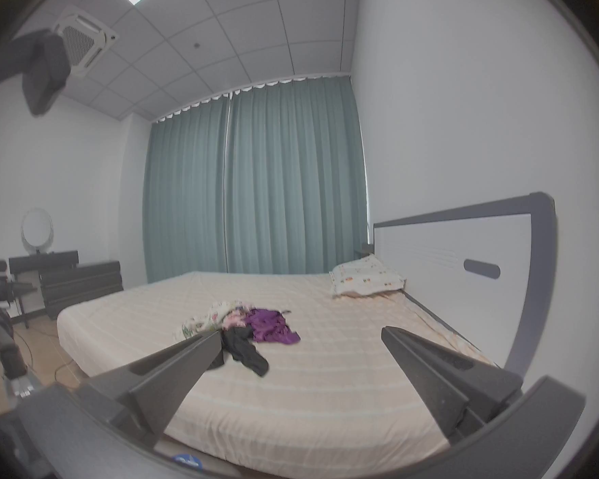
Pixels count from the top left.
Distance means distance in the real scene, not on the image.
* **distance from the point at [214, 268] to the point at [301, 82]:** 9.1 ft
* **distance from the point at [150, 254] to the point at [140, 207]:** 2.5 ft
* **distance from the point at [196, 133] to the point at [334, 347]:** 9.7 ft
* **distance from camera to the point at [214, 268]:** 7.0 ft
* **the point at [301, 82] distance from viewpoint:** 6.3 ft
